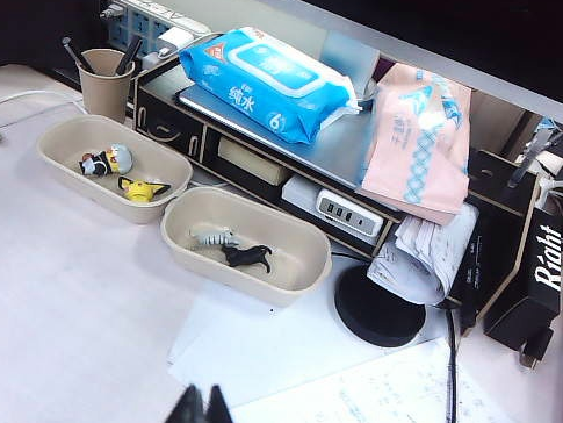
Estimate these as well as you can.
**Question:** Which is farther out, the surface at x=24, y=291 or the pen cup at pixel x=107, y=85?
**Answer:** The pen cup at pixel x=107, y=85.

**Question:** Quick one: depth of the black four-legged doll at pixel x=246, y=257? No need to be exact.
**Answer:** 610 mm.

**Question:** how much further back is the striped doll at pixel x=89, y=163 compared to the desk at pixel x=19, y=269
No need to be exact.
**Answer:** 104 mm.

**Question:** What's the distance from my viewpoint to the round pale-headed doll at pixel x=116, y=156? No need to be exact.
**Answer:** 653 mm.

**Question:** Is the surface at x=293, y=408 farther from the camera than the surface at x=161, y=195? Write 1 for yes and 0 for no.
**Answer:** 0

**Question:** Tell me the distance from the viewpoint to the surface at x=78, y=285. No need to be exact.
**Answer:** 546 mm.

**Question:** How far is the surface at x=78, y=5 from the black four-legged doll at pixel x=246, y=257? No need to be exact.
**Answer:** 398 mm.

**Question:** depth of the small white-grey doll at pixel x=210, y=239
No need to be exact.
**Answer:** 611 mm.

